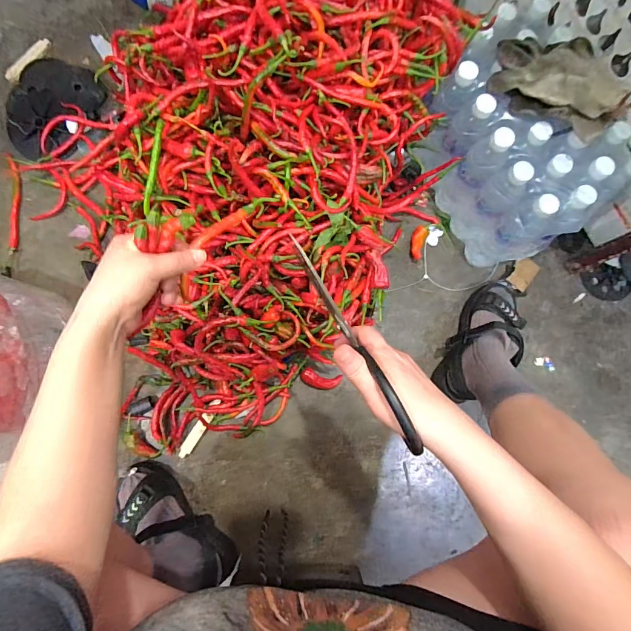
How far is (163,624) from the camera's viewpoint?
192 mm

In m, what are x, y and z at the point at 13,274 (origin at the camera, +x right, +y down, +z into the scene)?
(-0.568, -0.077, 0.710)

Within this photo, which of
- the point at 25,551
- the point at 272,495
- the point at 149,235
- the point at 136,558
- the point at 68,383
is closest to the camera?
the point at 25,551

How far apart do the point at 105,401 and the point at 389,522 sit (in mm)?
581

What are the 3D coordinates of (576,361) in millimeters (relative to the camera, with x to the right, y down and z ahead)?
(526, 94, 757)

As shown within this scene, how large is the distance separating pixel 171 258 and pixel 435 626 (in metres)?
0.335

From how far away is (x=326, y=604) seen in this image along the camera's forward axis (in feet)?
0.750

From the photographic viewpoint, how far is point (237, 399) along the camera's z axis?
2.246 ft

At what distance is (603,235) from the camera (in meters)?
0.729

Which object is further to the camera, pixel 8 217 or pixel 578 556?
pixel 8 217

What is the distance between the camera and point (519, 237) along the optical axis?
2.057 ft

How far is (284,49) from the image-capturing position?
1.618 ft

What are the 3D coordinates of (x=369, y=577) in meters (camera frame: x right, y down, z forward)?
(0.098, 0.479, 0.676)

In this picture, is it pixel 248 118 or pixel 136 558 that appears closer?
pixel 136 558

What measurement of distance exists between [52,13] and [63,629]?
1.096 m

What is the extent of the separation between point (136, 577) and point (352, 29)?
0.762 meters

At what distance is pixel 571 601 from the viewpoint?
0.815ft

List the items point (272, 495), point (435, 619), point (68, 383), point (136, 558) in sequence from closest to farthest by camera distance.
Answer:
point (435, 619) < point (68, 383) < point (136, 558) < point (272, 495)

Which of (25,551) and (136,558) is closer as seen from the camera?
(25,551)

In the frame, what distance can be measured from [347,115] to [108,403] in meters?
0.533

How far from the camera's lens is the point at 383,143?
1.971 feet

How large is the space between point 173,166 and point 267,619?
565 mm

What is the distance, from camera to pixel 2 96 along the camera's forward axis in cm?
75.9
